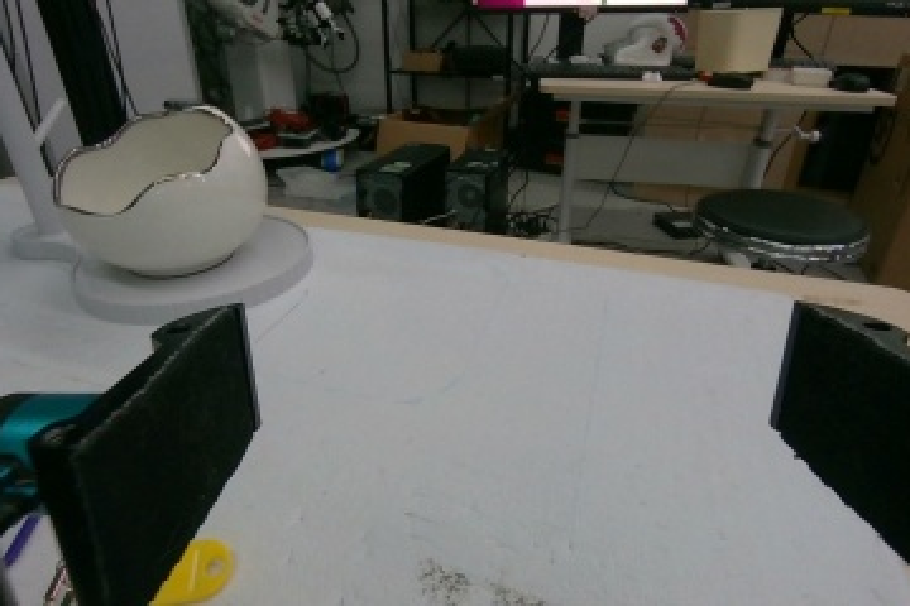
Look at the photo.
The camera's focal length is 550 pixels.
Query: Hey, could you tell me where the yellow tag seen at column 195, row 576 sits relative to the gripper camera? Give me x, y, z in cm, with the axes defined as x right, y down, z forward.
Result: -9.3, 9.9, 19.5
